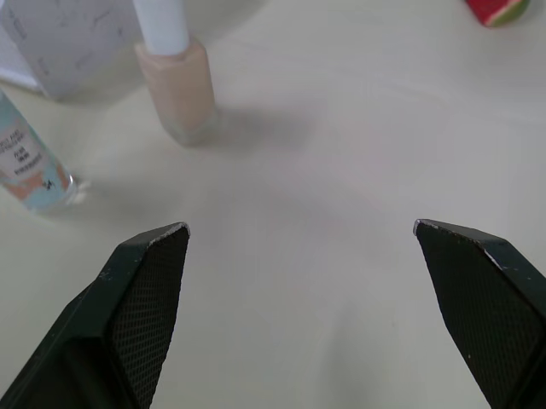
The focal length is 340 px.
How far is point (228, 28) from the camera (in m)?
0.302
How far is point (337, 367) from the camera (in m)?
0.138
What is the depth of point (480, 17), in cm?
30.7
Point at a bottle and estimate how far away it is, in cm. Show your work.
Position in the image: (173, 60)
Opposite edges: (145, 78), (207, 57)
Span in the image = √((207 − 145)² + (78 − 57)²) = 65 px
Actual span ≈ 3.9 cm
Depth = focal length × actual span / span in the image = 340 × 3.9 / 65 = 20.4 cm
